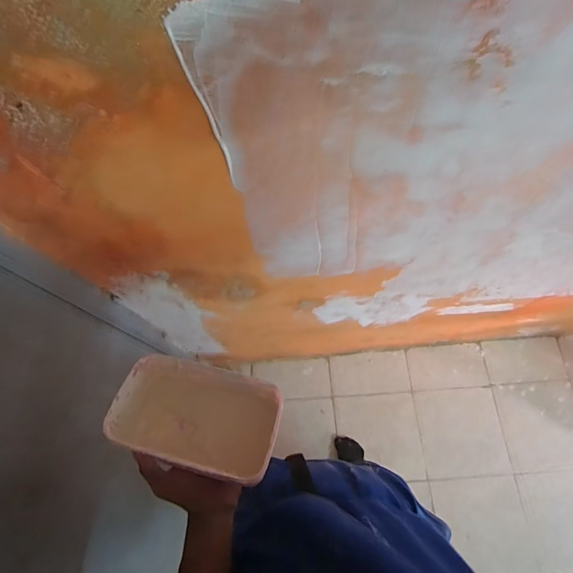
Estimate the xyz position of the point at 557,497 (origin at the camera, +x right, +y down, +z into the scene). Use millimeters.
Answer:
(897, 697, 1209)

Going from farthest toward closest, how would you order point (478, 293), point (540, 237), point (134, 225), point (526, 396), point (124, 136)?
point (526, 396), point (478, 293), point (540, 237), point (134, 225), point (124, 136)

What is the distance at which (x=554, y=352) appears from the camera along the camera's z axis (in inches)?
52.12

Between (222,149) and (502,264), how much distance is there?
544 millimetres

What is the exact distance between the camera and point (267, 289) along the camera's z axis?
0.654 metres

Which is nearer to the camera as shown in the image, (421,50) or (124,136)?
(421,50)

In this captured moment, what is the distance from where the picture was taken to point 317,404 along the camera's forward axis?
1350 mm

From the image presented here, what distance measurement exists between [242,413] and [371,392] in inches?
40.23

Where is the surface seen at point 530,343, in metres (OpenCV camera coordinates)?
(0.909, 0.212, 1.361)

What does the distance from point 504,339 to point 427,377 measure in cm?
32.8

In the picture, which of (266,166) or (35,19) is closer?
(35,19)

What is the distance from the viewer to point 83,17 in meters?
0.209

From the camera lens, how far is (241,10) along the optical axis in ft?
0.703

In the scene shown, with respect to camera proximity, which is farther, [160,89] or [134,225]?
[134,225]

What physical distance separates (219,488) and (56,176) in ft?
1.227

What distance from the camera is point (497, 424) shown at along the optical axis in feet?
4.368

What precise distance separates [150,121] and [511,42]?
262 mm

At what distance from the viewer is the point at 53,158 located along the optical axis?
315 mm

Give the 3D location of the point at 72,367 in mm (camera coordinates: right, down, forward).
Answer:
(-319, 121, 545)

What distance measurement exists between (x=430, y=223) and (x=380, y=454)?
108.3 cm

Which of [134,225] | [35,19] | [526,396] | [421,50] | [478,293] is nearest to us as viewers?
[35,19]

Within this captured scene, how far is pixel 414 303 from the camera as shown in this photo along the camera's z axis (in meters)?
0.838

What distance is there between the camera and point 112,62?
237mm
